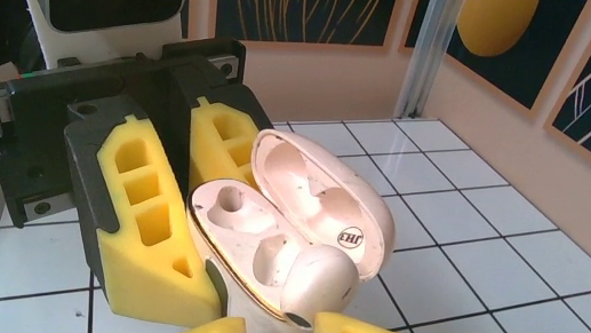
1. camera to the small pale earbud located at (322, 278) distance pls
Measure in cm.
approximately 9.7 cm
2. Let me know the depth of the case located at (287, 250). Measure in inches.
approximately 4.5 in
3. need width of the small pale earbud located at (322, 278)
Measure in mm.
approximately 15 mm
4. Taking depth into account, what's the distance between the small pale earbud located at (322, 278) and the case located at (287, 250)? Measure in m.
approximately 0.019 m
